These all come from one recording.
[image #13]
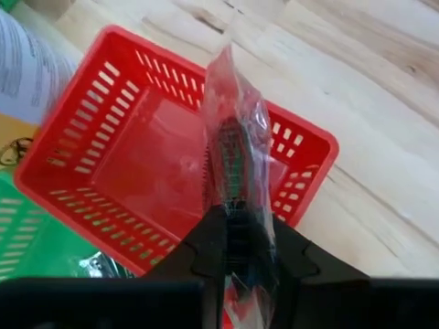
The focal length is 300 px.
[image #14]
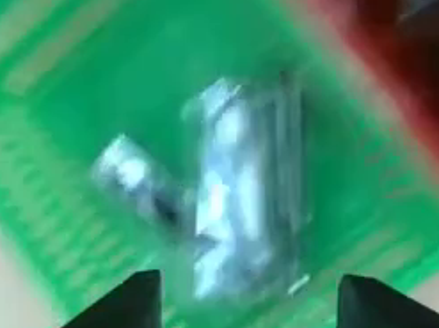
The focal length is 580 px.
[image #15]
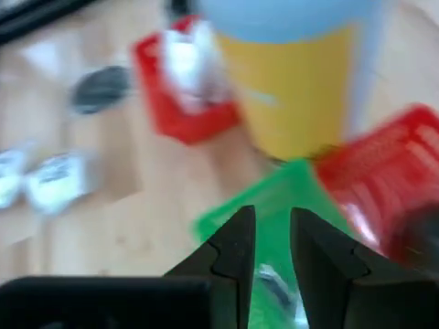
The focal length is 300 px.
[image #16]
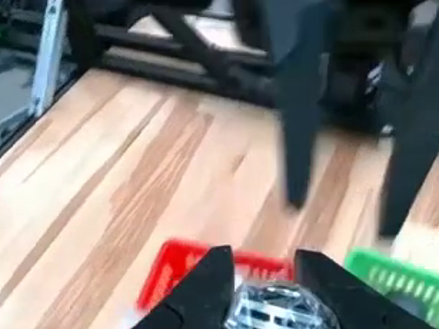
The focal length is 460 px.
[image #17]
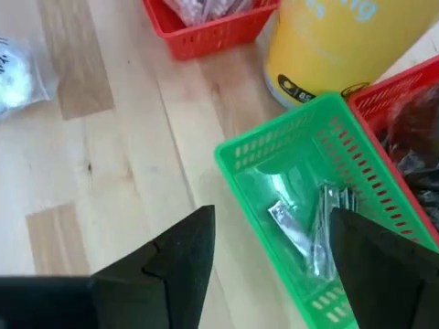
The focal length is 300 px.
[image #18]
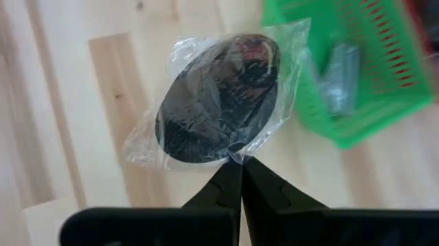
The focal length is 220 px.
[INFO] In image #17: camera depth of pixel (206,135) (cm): 27.9
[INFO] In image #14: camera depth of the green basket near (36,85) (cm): 22.9
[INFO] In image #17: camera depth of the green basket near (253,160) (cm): 26.1
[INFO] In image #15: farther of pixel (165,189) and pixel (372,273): pixel (165,189)
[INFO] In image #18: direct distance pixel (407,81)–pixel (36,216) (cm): 36.6
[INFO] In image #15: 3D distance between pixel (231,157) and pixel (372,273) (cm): 28.1
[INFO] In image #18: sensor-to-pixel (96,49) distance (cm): 21.1
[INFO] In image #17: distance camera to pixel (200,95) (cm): 28.9
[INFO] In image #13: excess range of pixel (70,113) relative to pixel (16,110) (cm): 2.4
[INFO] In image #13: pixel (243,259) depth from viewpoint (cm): 9.4
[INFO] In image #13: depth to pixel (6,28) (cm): 15.3
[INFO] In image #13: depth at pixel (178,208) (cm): 21.3
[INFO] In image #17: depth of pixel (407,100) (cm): 25.5
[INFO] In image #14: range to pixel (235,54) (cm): 22.0
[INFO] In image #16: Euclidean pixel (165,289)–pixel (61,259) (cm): 13.2
